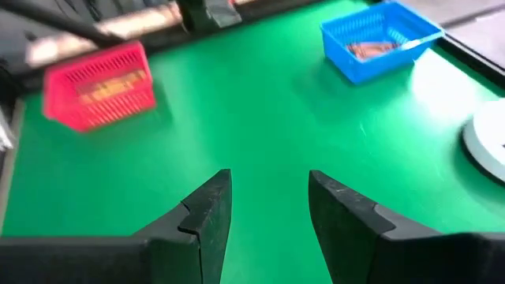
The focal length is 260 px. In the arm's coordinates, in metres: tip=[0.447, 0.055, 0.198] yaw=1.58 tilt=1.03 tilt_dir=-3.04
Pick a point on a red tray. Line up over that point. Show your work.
Red tray: pixel (99, 85)
Going straight down, the gripper lands at: (290, 274)
Gap right in the picture ≈ -0.300 m
Gap up in the picture ≈ 0.297 m
Picture right, in the arm's axes = (cos(yaw), sin(yaw)) = (cos(1.58), sin(1.58)) = (-0.009, 1.000)
Picture up, in the arm's axes = (-sin(yaw), cos(yaw)) = (-1.000, -0.009)
Move = gap right × picture right + gap up × picture up = -0.300 × (-0.009, 1.000) + 0.297 × (-1.000, -0.009) = (-0.294, -0.303) m
New position = tip + move = (0.447, 0.055) + (-0.294, -0.303) = (0.153, -0.248) m
Distance to move = √((-0.294)² + (-0.303)²) = 0.422 m
Lined up before moving (within 0.02 m)? 0.422 ≥ 0.02, so no
